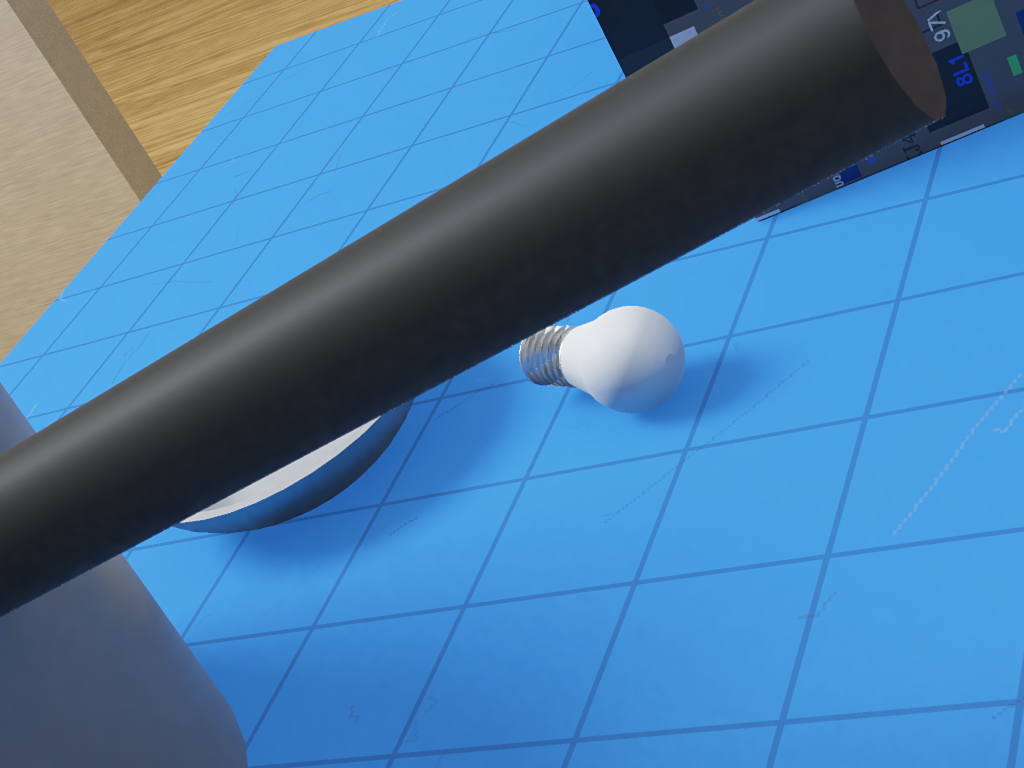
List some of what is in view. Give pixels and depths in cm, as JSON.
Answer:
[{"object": "bulb", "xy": [610, 358], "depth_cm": 37.1}]

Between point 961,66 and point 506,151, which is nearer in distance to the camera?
point 506,151

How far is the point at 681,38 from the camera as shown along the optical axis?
1.332 ft

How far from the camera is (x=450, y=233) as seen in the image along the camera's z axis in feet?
0.70

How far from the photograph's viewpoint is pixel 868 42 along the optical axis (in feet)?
0.61

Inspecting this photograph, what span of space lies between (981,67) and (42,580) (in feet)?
0.82

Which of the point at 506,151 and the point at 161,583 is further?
the point at 161,583

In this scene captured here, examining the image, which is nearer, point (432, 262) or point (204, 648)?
point (432, 262)

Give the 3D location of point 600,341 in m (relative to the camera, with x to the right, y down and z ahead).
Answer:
(0.019, -0.009, 0.373)

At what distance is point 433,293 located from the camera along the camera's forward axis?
0.710 ft

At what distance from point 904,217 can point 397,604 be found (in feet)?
0.47

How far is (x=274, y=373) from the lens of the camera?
9.04 inches

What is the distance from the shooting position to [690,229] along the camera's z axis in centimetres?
20.4

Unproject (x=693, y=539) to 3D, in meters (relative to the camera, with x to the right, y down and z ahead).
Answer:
(0.035, 0.030, 0.339)

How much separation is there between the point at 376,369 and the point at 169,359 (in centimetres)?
3.6

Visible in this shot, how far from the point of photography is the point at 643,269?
0.21 m

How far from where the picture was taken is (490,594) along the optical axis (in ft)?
1.17

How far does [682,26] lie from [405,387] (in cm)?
20.2
